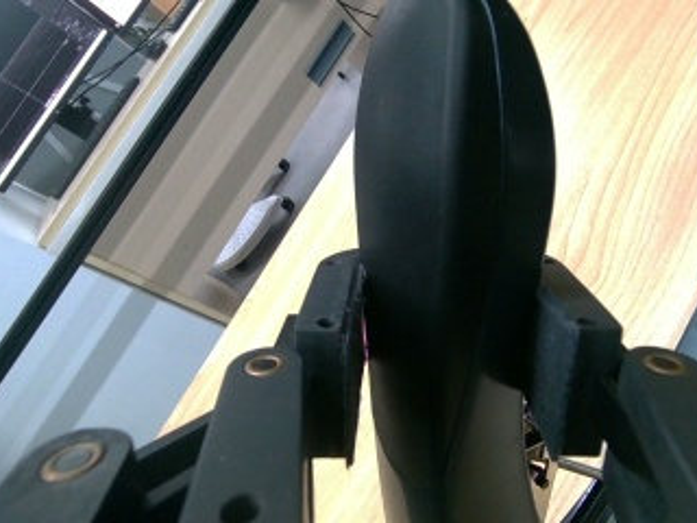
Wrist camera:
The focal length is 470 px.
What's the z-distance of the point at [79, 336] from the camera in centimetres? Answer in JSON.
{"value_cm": 133.8}
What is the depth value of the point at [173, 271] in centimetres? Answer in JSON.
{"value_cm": 146.5}
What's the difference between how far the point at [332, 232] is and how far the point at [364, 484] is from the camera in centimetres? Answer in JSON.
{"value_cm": 18.1}
